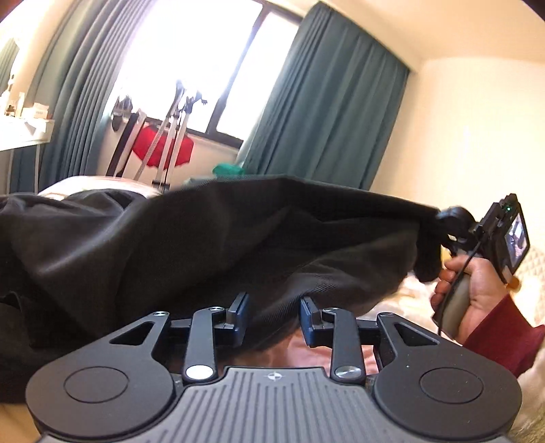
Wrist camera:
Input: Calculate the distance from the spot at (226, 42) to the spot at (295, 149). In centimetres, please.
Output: 112.3cm
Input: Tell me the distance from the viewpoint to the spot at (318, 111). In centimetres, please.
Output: 189.4cm
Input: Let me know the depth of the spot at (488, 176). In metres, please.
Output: 1.241m
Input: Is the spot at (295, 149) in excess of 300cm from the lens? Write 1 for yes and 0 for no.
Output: 0
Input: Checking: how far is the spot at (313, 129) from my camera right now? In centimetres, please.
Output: 193.6cm
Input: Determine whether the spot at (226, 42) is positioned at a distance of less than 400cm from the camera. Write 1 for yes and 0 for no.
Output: 1
